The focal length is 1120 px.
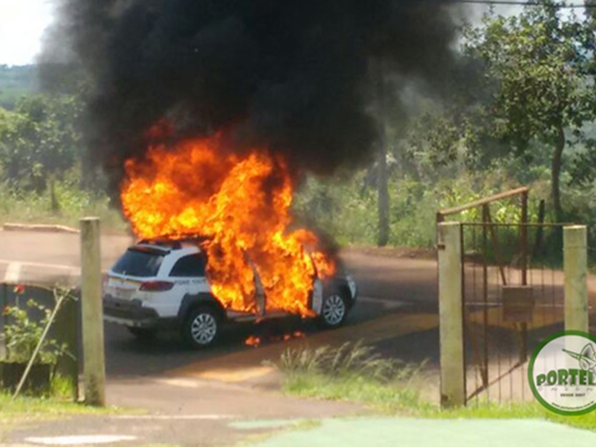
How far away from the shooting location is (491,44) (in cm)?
2762

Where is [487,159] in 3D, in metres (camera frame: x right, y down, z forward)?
(5.01, -1.70, 29.51)

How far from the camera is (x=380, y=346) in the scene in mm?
17422

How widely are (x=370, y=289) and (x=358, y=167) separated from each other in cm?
265

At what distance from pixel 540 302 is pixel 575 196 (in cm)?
1154

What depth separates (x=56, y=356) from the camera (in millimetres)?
12681

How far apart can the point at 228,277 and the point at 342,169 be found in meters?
6.71

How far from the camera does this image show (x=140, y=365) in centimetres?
1624

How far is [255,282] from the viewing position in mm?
17306

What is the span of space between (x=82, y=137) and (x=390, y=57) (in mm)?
7410

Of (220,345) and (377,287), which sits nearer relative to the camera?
(220,345)

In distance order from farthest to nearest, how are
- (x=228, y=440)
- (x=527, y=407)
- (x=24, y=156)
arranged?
1. (x=24, y=156)
2. (x=527, y=407)
3. (x=228, y=440)

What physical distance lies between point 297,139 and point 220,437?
12.9m

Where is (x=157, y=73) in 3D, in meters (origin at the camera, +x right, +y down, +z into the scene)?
(-2.76, -2.94, 21.83)

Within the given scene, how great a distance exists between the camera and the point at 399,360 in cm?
1622

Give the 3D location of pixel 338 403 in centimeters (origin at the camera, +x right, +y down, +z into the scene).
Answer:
(48, 209, 1297)

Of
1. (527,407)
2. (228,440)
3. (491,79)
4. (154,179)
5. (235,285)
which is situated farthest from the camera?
(491,79)

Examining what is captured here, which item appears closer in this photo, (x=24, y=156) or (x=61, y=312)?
(x=61, y=312)

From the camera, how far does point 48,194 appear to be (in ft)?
140

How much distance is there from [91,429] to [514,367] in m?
4.92

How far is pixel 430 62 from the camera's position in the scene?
80.1 feet

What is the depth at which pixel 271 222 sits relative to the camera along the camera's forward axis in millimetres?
19262

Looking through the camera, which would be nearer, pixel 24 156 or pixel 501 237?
pixel 501 237
